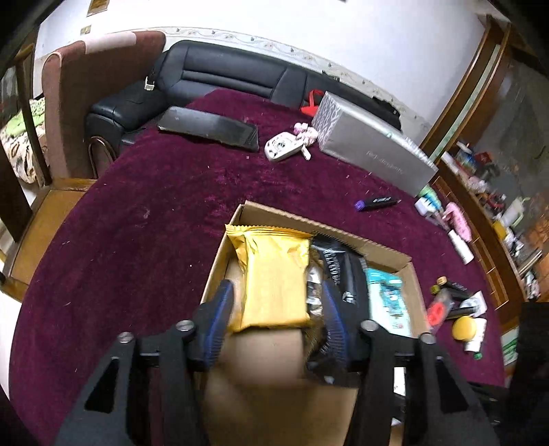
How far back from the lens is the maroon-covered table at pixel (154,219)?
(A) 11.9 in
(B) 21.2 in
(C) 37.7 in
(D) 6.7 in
(D) 6.7 in
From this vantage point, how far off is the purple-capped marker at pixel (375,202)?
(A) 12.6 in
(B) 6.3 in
(A) 12.6 in
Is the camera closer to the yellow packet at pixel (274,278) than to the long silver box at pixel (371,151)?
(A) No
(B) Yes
(B) Yes
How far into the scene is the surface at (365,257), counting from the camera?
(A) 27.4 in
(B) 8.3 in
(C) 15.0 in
(B) 8.3 in
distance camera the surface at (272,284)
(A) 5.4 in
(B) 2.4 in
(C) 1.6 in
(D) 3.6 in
(A) 5.4 in
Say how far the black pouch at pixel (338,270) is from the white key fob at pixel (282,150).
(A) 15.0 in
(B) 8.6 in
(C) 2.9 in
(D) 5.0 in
(B) 8.6 in
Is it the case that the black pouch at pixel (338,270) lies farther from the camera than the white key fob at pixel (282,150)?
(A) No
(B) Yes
(A) No
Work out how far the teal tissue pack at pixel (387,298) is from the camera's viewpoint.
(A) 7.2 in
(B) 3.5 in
(A) 7.2 in
